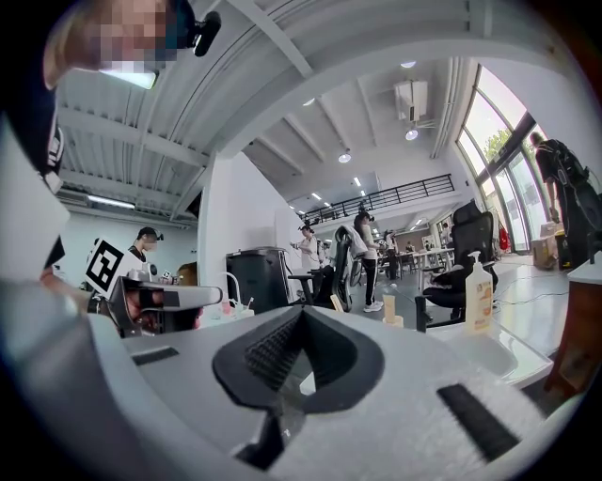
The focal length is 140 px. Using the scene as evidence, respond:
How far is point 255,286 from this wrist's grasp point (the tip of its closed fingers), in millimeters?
1379

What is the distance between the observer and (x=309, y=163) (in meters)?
6.92

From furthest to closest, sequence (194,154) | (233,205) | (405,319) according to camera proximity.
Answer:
1. (233,205)
2. (194,154)
3. (405,319)

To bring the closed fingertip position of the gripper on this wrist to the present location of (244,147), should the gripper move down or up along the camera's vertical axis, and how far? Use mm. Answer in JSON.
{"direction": "up", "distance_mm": 1196}

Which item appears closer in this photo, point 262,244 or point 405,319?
point 405,319

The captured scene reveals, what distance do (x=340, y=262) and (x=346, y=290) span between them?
30.5 cm

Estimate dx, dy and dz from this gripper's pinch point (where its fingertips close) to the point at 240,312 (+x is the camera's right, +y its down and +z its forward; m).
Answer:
(-0.396, 0.436, 0.696)

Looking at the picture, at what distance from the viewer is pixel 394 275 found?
3.60 m

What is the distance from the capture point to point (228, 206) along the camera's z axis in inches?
63.18

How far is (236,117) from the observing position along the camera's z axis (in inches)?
51.83

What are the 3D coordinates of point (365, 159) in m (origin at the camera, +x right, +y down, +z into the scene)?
(2.828, -3.512, 5.649)

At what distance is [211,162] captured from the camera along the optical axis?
5.248 ft

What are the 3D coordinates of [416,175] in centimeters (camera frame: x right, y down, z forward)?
(455.4, -247.4, 453.5)

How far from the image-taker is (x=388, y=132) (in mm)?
4460

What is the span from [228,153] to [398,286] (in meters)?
4.18

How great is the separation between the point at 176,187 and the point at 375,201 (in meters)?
6.56

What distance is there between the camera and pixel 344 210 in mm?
6309

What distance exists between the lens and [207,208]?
140.4cm

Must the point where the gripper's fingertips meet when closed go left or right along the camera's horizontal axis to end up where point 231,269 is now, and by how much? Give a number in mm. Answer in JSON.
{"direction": "left", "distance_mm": 800}

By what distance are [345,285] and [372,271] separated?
0.93 m

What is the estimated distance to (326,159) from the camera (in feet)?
21.09

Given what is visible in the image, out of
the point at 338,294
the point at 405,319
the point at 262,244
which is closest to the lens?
the point at 338,294

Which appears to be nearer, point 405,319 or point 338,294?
point 338,294

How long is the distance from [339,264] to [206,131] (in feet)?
7.58

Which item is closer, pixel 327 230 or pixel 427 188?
pixel 427 188

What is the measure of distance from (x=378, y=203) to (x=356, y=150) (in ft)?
8.88

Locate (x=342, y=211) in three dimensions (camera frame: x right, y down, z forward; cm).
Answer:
(186.9, -116.2, 644.6)
